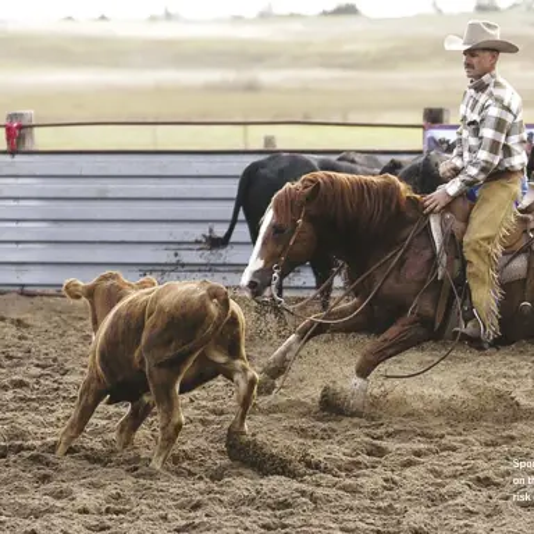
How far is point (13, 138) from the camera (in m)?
24.45
